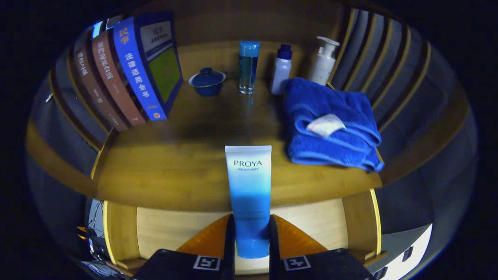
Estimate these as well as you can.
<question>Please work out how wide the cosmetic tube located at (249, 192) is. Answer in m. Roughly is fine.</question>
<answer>Around 0.03 m across.</answer>
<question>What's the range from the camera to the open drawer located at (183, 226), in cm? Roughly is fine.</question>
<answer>Its depth is about 27 cm.</answer>
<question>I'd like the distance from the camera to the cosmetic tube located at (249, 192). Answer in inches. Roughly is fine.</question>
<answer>Roughly 5 in.</answer>
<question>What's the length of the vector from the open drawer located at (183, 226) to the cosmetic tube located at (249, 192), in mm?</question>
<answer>roughly 244 mm</answer>
